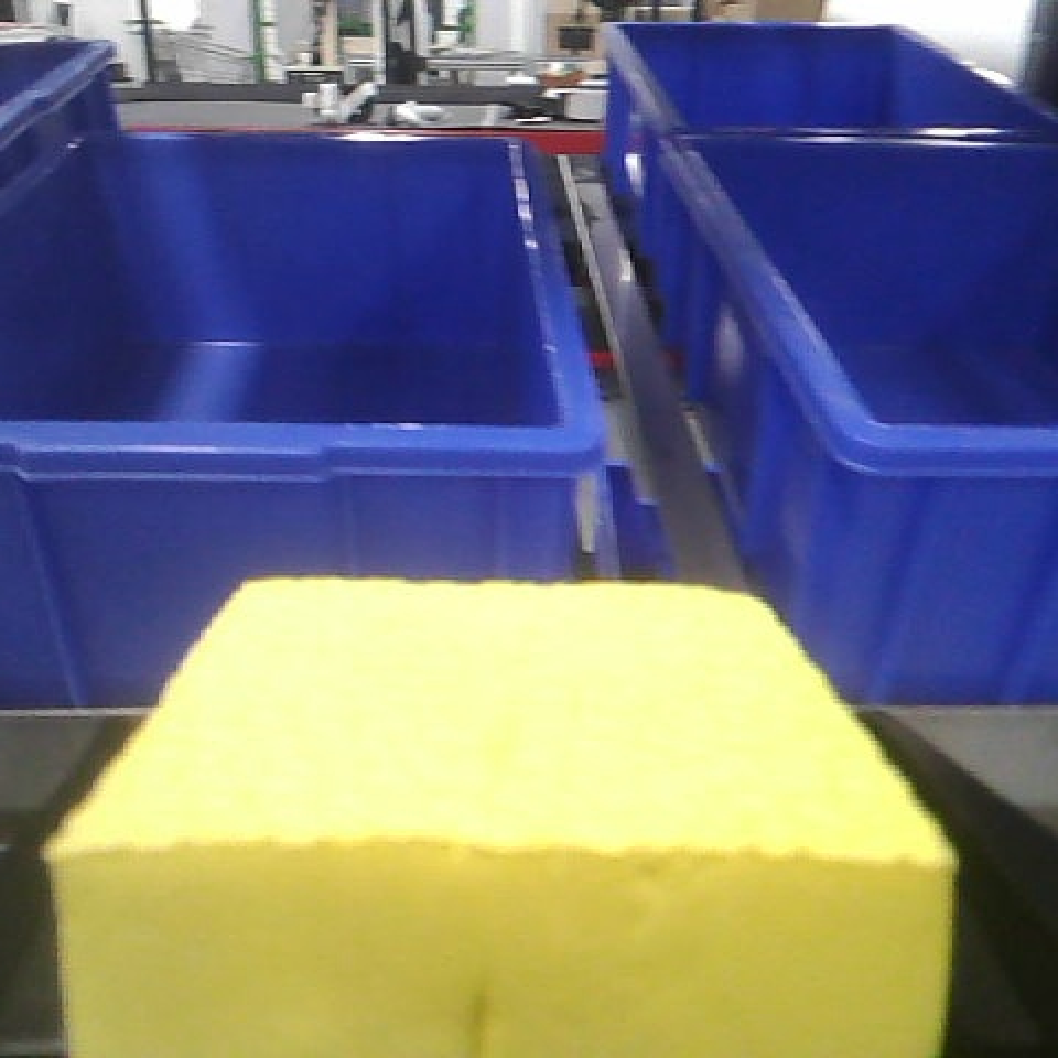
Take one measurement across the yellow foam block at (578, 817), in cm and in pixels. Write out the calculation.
True size ≈ 6.2 cm
Edge pixels: (67, 817), (931, 817)
Size in the image = 931 - 67 = 864 px
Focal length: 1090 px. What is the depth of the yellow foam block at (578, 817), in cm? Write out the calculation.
Distance from the camera = focal length · true size / size in the image = 1090 · 6.2 / 864 = 7.8 cm
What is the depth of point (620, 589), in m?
0.111
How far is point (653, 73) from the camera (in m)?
1.236
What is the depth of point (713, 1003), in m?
0.074
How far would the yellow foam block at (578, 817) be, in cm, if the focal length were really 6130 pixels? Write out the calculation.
Distance from the camera = focal length · true size / size in the image = 6130 · 6.2 / 864 = 44.0 cm
